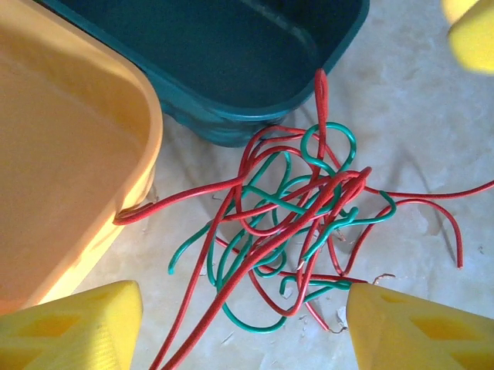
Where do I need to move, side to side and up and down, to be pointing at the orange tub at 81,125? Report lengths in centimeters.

11.2 centimeters to the left / 2.0 centimeters up

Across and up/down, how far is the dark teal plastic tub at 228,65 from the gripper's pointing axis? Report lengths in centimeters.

1.3 centimeters to the left / 5.4 centimeters up

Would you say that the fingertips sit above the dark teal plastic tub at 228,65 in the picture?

no

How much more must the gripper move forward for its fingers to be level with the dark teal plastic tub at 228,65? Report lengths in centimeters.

about 19.0 centimeters

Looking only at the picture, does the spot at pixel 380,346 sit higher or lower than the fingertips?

lower

